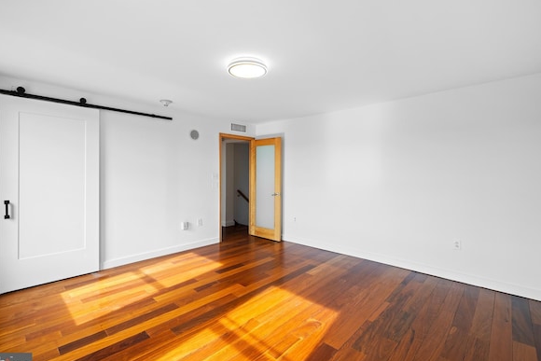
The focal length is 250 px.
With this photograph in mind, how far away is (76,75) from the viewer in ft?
8.97

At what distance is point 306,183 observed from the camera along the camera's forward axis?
495 centimetres

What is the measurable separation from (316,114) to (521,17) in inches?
122

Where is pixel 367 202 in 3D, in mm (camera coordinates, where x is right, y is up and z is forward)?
(1590, -361, 4151)

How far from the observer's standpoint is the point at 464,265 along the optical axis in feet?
10.8

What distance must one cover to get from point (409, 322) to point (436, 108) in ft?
8.90

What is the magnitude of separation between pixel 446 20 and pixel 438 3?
269 mm

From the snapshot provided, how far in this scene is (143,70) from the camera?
263 centimetres

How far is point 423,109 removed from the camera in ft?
11.7

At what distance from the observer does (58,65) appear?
2494 millimetres

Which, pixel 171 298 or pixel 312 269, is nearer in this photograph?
pixel 171 298

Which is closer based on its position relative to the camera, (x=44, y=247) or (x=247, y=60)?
(x=247, y=60)

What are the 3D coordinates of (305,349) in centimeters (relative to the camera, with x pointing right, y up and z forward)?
(27, -132, 201)

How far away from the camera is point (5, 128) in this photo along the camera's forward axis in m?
2.76

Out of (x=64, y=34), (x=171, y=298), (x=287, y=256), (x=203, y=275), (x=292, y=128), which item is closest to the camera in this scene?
(x=64, y=34)

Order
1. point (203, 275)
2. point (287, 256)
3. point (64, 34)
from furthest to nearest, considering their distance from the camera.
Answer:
point (287, 256)
point (203, 275)
point (64, 34)

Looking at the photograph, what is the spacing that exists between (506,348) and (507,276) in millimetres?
1306

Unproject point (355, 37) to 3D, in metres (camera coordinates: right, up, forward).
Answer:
(0.68, 1.14, 2.00)

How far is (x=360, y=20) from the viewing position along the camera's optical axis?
5.83ft

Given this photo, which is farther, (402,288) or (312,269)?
(312,269)

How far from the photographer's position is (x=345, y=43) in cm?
208

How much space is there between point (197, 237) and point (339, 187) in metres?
2.76

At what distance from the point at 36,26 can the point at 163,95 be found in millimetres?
1736
